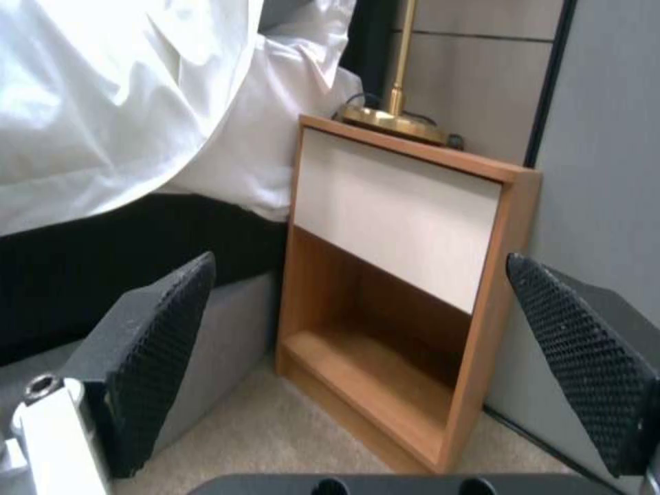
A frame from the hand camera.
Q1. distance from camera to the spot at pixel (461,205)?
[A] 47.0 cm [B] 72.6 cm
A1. A

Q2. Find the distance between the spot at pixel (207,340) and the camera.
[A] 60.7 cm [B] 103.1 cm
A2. A

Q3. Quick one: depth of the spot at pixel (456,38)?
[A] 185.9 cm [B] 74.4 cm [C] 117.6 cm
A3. B

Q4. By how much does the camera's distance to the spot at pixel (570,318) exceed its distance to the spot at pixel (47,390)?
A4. 2.3 cm

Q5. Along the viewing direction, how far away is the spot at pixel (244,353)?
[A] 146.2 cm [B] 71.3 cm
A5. B

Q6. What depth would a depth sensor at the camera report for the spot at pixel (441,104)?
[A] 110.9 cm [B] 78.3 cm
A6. B

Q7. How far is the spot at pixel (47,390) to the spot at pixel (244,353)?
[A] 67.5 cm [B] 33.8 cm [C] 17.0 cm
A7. A

